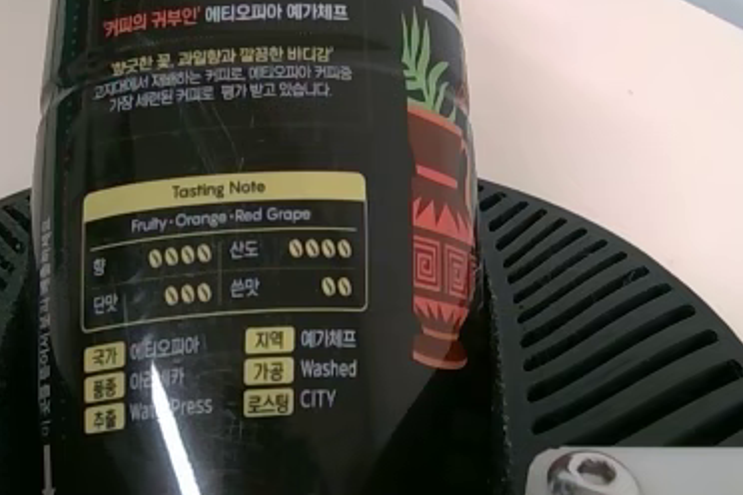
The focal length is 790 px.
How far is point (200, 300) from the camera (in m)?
0.084
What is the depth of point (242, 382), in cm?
8.2
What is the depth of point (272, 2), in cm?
9.3
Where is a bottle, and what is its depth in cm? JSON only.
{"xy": [262, 374], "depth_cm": 8.3}
